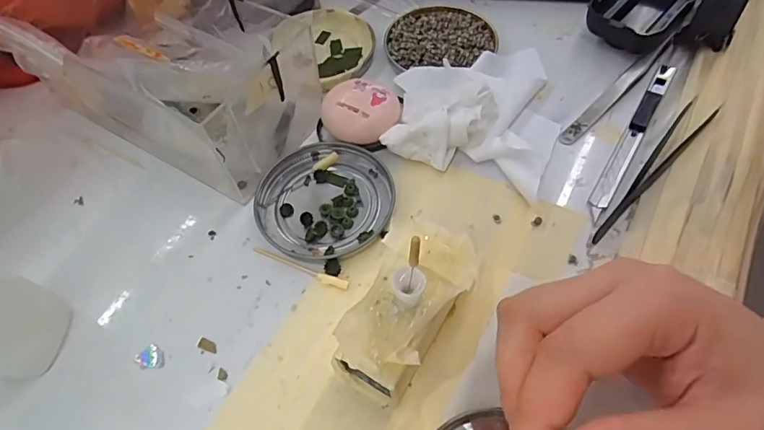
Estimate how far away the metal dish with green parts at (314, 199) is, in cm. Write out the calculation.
Opposite edges: (253, 202), (395, 202)
Actual span across the view ≈ 8.3 cm
Apparent span = 395 - 253 = 142 px
Focal length ≈ 480 px
Depth = focal length · actual span / apparent span = 480 · 8.3 / 142 = 28.1 cm
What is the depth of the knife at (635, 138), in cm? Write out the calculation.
Opposite edges: (671, 65), (594, 212)
Actual span across the view ≈ 10.1 cm
Apparent span = √((671 - 594)² + (212 - 65)²) = 166 px
Depth = focal length · actual span / apparent span = 480 · 10.1 / 166 = 29.2 cm
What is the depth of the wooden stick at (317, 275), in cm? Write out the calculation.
Opposite edges: (254, 251), (348, 287)
Actual span across the view ≈ 5.5 cm
Apparent span = √((348 - 254)² + (287 - 251)²) = 101 px
Depth = focal length · actual span / apparent span = 480 · 5.5 / 101 = 26.1 cm
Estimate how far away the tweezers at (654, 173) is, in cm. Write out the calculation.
Opposite edges: (718, 107), (590, 242)
Actual span across the view ≈ 10.8 cm
Apparent span = √((718 - 590)² + (242 - 107)²) = 186 px
Depth = focal length · actual span / apparent span = 480 · 10.8 / 186 = 27.9 cm
